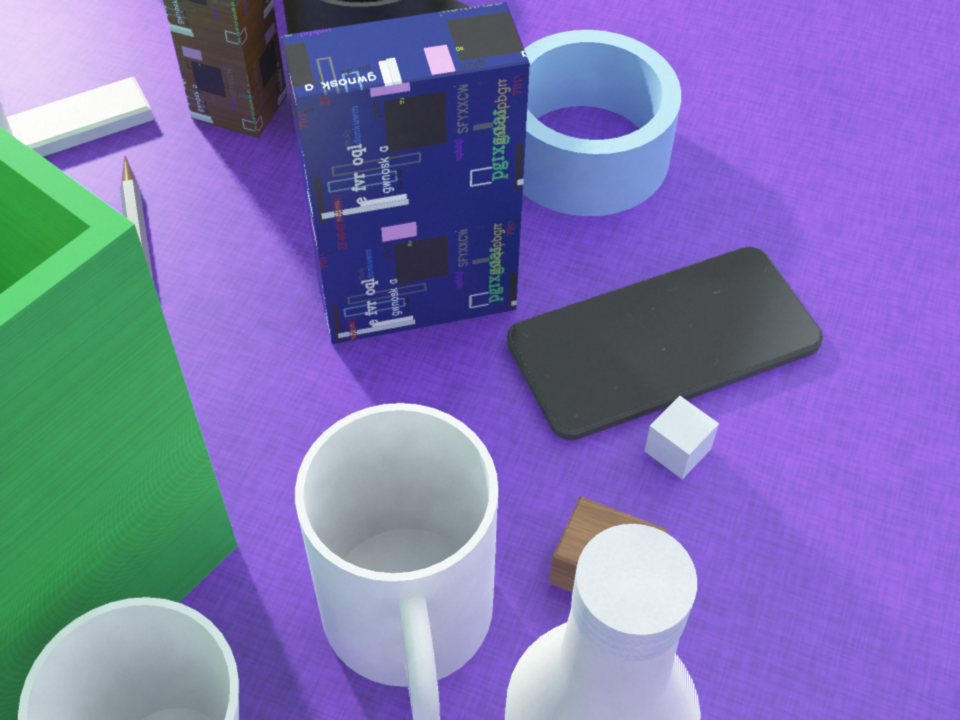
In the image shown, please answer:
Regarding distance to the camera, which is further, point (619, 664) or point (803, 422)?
point (803, 422)

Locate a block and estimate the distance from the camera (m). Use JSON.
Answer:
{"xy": [681, 437], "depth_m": 0.583}

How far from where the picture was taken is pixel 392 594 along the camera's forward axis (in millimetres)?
461

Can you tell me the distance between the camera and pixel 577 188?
0.674 m

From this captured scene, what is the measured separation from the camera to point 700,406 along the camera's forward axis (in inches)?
24.40

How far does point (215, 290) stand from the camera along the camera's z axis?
2.160ft

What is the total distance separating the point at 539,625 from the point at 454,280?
17.3 cm

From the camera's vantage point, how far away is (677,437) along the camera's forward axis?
58.3 cm

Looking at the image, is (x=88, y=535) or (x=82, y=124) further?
(x=82, y=124)

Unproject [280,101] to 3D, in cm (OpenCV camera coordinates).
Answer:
(-11.6, -15.0, 73.5)

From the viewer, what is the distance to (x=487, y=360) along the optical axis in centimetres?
63.4

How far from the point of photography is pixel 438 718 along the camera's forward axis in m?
0.474

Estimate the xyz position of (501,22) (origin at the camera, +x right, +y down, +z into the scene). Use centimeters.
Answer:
(0.9, -14.1, 52.9)

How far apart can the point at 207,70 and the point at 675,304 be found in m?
0.284

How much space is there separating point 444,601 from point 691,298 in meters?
0.243

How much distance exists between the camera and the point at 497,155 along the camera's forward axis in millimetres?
556

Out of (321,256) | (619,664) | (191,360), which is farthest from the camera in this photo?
(191,360)

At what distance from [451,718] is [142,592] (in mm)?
139
